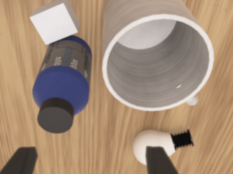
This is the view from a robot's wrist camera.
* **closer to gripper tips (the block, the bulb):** block
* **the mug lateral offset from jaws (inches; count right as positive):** 2
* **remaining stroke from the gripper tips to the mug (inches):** 8
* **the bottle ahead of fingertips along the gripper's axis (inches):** 4
